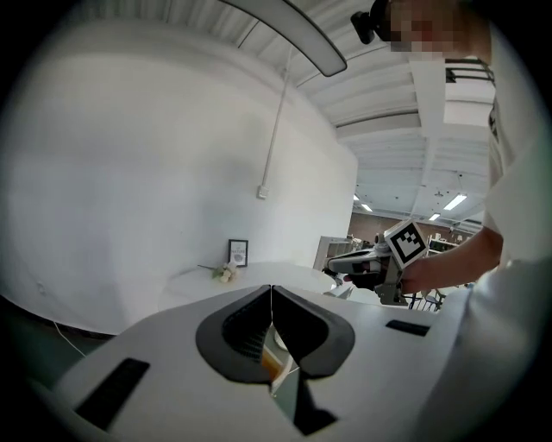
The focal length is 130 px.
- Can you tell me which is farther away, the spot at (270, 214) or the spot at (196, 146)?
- The spot at (270, 214)
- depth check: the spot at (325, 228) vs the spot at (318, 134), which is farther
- The spot at (325, 228)
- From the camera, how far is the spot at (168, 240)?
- 0.651 m
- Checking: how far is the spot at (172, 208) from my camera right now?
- 0.644 m
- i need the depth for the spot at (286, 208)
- 1.196 m
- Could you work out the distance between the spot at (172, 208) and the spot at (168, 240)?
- 0.195 m
